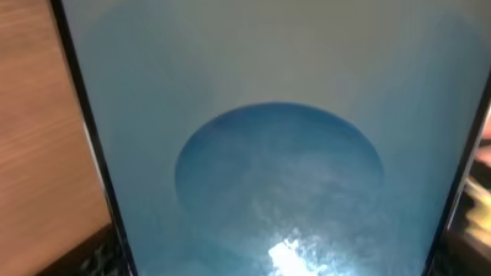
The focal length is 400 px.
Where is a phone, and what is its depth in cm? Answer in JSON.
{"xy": [286, 60], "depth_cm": 6.4}
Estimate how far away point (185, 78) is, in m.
0.066
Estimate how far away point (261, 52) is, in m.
0.064
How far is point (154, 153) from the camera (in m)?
0.074
